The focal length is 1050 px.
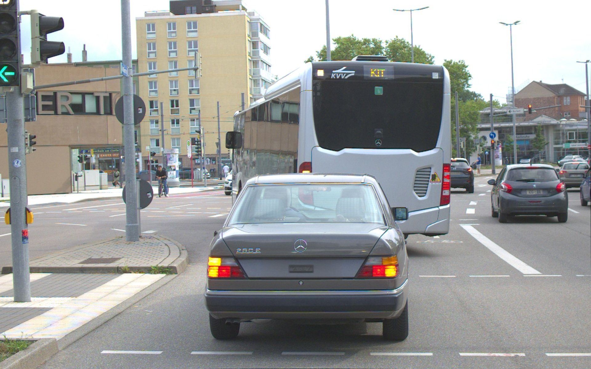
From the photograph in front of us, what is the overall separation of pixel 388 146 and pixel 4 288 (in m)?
6.50

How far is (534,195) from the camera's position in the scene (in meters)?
25.2

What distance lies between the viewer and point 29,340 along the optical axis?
30.4 ft

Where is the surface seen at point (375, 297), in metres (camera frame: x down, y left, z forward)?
(0.86, -0.60, 7.80)

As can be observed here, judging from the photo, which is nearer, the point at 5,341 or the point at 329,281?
the point at 329,281

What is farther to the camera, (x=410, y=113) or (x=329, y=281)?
(x=410, y=113)

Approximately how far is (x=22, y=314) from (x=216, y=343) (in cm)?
307

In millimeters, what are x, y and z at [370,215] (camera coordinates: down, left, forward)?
(288, -648, 8928)

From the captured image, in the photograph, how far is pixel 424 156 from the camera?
55.0 feet

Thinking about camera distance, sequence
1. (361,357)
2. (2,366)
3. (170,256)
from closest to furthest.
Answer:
(2,366), (361,357), (170,256)

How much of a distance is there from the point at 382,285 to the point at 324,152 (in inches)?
349

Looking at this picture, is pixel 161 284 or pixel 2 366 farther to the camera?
pixel 161 284

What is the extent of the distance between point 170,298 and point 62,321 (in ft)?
6.67

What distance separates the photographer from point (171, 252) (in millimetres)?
17209

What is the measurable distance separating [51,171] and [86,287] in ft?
163

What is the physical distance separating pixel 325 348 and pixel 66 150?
181 feet

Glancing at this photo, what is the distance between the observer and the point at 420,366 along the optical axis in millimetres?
8051

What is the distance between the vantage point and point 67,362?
8270 millimetres

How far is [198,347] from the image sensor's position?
29.3ft

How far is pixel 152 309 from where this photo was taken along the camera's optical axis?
11.3 meters

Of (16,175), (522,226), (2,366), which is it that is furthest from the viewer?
(16,175)

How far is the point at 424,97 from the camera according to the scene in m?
16.8

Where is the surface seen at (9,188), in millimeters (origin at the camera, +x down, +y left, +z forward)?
(433, 15968, 59247)
